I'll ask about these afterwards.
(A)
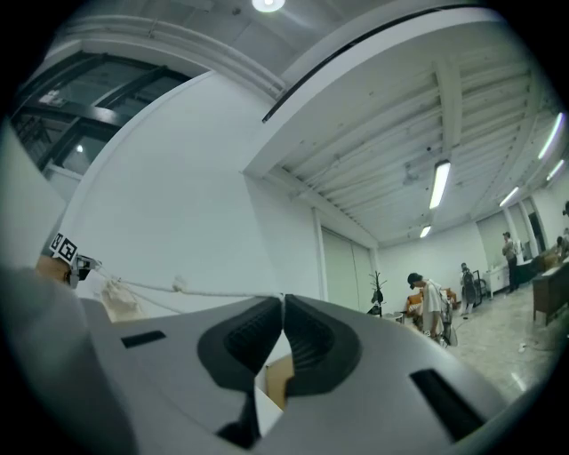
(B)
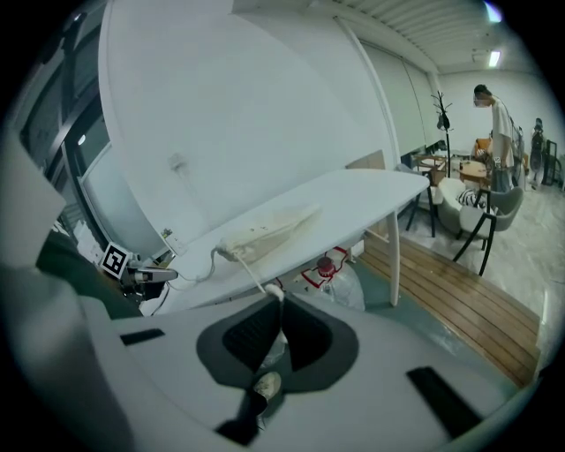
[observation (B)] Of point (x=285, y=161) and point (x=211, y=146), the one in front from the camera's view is point (x=211, y=146).
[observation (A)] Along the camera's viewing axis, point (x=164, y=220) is 66.0 centimeters out.
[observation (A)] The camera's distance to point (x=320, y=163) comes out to 145.1 centimeters.
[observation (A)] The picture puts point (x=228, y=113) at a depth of 130.6 centimeters.
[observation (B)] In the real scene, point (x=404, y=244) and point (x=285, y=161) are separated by 143.6 centimeters, point to point.
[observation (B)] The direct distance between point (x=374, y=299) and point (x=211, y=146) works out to 145.7 centimeters.
